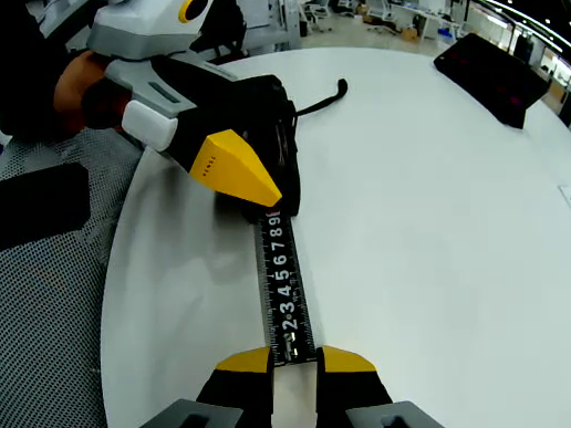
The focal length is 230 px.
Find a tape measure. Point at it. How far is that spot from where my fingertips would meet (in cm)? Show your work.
Where the fingertips would meet: pixel (303, 338), depth ≈ 12.5 cm
Tape measure: pixel (287, 323), depth ≈ 11.3 cm
Ahead = object depth - fingertip depth = 11.3 - 12.5 = -1.2 cm
Right of the fingertips ≈ -0.9 cm
Down from the fingertips ≈ -1.5 cm
Total distance = sqrt(ahead^2 + right^2 + down^2) = sqrt((-1.2)^2 + (-0.9)^2 + (-1.5)^2) = 2.1 cm
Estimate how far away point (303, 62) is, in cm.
33.8
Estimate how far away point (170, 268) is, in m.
0.160
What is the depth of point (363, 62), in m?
0.326
